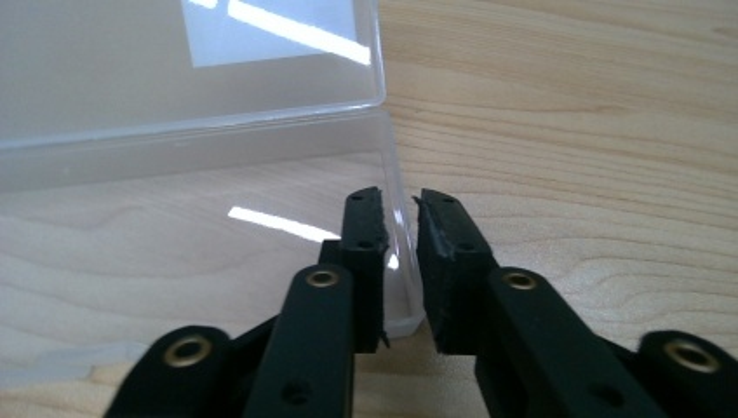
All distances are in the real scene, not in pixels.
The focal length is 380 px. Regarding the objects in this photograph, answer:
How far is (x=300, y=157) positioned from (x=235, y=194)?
26 mm

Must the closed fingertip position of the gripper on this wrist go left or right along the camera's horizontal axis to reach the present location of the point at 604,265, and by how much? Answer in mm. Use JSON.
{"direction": "right", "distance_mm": 67}

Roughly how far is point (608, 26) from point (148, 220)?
214mm

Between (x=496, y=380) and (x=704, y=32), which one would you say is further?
(x=704, y=32)

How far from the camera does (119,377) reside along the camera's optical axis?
0.352 ft

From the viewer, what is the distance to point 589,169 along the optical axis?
13.8cm

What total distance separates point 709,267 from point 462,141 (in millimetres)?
89

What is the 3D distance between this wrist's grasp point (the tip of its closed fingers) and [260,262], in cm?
4.7

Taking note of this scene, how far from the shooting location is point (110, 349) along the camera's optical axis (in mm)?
111

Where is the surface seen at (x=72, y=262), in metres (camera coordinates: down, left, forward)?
(0.018, 0.098, 0.124)

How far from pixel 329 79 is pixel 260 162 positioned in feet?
0.171

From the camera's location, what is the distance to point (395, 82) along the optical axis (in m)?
0.161

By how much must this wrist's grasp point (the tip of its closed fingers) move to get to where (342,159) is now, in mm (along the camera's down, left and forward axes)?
(-24, 18, 24)

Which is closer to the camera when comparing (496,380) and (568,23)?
(496,380)

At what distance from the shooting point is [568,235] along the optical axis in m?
0.126

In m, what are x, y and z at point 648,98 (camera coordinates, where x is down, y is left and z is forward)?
(-0.045, -0.115, 0.154)

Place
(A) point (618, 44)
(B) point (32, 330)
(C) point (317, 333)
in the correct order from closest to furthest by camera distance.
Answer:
1. (C) point (317, 333)
2. (B) point (32, 330)
3. (A) point (618, 44)

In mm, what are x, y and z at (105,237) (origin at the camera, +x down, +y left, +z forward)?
(10, 90, 128)

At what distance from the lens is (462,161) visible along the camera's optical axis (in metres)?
0.141

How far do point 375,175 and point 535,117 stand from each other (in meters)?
0.071

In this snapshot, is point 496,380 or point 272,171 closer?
point 496,380

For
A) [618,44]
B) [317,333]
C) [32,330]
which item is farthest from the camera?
[618,44]

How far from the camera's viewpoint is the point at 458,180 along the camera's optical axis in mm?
137

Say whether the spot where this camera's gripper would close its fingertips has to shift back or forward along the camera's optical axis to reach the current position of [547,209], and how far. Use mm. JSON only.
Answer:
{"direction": "forward", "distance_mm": 18}

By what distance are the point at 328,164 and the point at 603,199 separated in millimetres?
98

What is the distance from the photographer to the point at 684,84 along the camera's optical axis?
6.21 inches

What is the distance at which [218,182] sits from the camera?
0.138 meters
